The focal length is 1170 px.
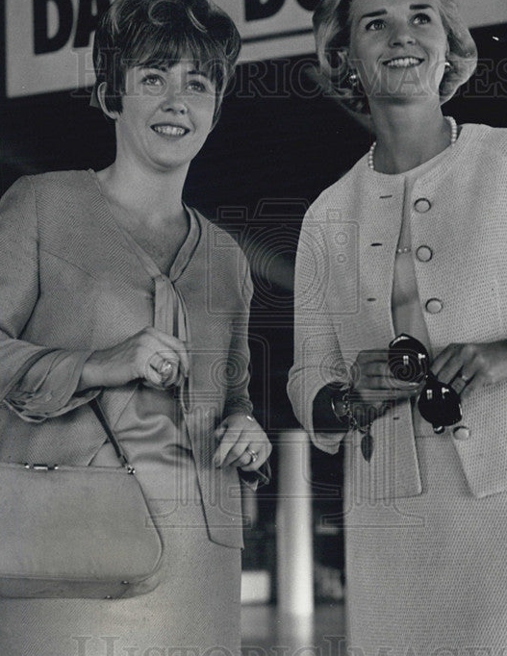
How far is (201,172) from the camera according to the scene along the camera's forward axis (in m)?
3.07

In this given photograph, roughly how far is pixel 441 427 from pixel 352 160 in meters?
0.75

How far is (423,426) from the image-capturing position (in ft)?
9.08

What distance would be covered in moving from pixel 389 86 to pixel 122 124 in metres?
0.69

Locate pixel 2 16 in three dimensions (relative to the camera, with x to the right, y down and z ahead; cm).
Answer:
(-69, -86, 329)

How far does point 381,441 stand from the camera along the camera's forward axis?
2833 millimetres

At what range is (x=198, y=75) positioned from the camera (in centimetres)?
305

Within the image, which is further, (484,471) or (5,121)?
(5,121)

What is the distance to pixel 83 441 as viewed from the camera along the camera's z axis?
2.83m

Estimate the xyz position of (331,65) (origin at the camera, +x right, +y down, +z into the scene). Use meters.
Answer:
(0.20, -0.69, 3.09)

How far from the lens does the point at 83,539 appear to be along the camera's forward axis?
9.00ft

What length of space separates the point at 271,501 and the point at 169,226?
75 cm

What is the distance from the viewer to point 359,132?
9.95ft

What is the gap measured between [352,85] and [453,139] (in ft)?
1.03

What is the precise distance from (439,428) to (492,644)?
1.67 feet

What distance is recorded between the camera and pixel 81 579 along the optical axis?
274 centimetres

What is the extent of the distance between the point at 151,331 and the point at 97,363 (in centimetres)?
16

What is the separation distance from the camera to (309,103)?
10.2 feet

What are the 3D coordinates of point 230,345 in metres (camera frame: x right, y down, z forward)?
(-0.06, 0.05, 2.97)
